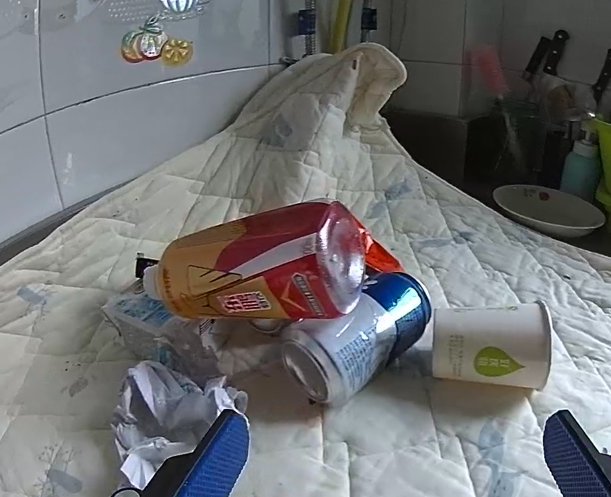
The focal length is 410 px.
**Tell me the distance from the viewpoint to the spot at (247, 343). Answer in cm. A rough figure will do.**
35 cm

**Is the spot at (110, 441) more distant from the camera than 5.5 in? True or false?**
true

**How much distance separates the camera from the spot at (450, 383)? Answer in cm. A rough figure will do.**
28 cm

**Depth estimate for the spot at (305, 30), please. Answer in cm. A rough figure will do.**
56 cm

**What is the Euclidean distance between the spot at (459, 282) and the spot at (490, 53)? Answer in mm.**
515 mm

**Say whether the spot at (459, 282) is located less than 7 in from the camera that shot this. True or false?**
false

